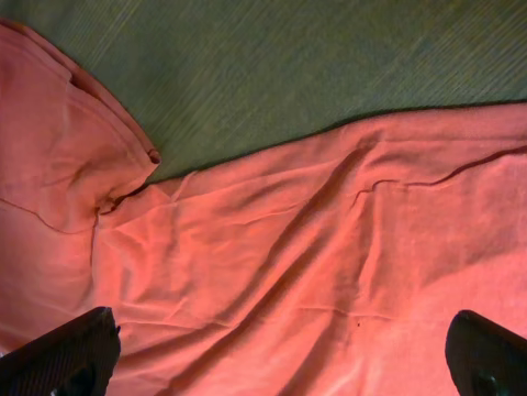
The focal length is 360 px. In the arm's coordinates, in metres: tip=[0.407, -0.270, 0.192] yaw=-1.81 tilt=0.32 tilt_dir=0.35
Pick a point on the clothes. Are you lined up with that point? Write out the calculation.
Clothes: at (352, 242)
Going straight down, the gripper lands at: (328, 202)
Gap right in the picture ~ 0.021 m
Gap up in the picture ~ -0.033 m
Picture right, in the arm's axes = (cos(yaw), sin(yaw)) = (cos(-1.81), sin(-1.81)) = (-0.237, -0.972)
Picture up, in the arm's axes = (-sin(yaw), cos(yaw)) = (0.972, -0.237)
Move = gap right * picture right + gap up * picture up = 0.021 * (-0.237, -0.972) + (-0.033) * (0.972, -0.237) = (-0.037, -0.013) m
Goal = tip + move = (0.407, -0.270) + (-0.037, -0.013) = (0.370, -0.283) m
Distance to move = sqrt((-0.037)**2 + (-0.013)**2) = 0.039 m
Lined up (within 0.02 m)? 0.039 >= 0.02, so no
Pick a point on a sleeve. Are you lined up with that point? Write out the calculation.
Sleeve: at (45, 121)
Going straight down, the gripper lands at: (328, 202)
Gap right in the picture ~ -0.255 m
Gap up in the picture ~ 0.063 m
Picture right, in the arm's axes = (cos(yaw), sin(yaw)) = (cos(-1.81), sin(-1.81)) = (-0.237, -0.972)
Picture up, in the arm's axes = (-sin(yaw), cos(yaw)) = (0.972, -0.237)
Move = gap right * picture right + gap up * picture up = -0.255 * (-0.237, -0.972) + 0.063 * (0.972, -0.237) = (0.122, 0.233) m
Goal = tip + move = (0.407, -0.270) + (0.122, 0.233) = (0.529, -0.037) m
Distance to move = sqrt(0.122**2 + 0.233**2) = 0.263 m
Lined up (within 0.02 m)? 0.263 >= 0.02, so no
